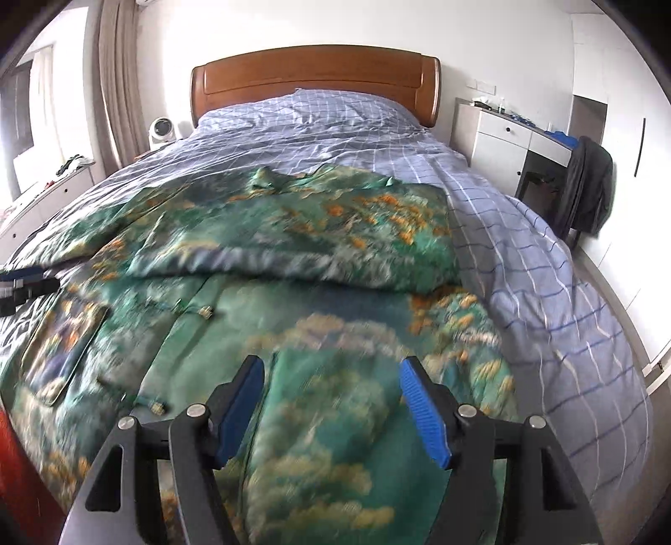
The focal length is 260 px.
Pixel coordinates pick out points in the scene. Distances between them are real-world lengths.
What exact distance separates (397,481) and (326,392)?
0.07 meters

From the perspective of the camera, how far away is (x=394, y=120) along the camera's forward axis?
115.2 centimetres

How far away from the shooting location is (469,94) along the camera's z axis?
1.28 metres

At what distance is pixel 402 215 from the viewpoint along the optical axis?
28.8cm

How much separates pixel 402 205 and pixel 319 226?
0.11m

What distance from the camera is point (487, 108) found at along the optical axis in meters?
1.26

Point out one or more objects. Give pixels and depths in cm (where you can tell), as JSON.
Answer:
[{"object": "white dresser", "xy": [508, 142], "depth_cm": 112.4}, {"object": "chair", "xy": [587, 188]}]

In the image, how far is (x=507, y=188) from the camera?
133.9 cm

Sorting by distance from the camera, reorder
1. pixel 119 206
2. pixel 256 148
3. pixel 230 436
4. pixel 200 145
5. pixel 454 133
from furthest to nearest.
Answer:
pixel 454 133, pixel 200 145, pixel 256 148, pixel 119 206, pixel 230 436

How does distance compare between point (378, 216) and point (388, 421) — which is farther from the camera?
point (378, 216)

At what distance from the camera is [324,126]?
109.2cm

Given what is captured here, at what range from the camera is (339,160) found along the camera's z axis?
0.60 m

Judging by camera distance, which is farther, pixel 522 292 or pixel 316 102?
pixel 316 102

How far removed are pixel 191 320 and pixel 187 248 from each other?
0.09 meters

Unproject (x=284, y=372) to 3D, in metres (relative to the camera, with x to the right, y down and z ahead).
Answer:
(-0.031, 0.054, 0.161)

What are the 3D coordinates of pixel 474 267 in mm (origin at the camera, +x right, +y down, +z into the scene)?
(184, -29, 293)

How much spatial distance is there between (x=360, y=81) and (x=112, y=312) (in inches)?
71.02

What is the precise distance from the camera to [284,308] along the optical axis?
8.17 inches
